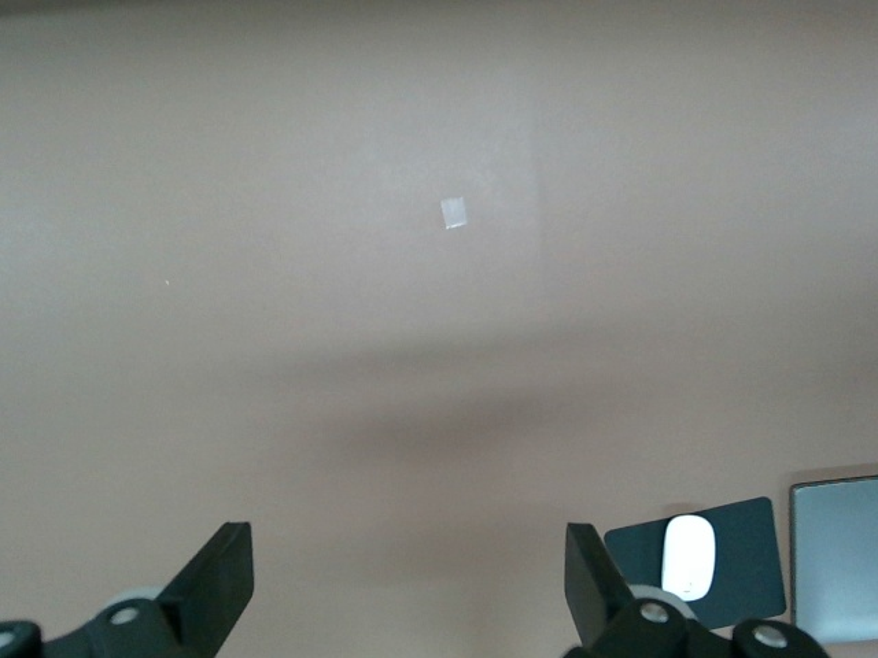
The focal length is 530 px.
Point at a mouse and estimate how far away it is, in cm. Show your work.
Pixel: (690, 540)
Opposite edges: (663, 556), (715, 559)
Apparent size = sqrt((715 - 663)^2 + (559 - 556)^2) = 52 px
Actual size: about 6.2 cm
Depth = focal length * actual size / apparent size = 530 * 6.2 / 52 = 63.2 cm
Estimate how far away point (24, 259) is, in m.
0.585
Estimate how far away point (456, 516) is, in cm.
63.6
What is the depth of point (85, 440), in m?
0.620
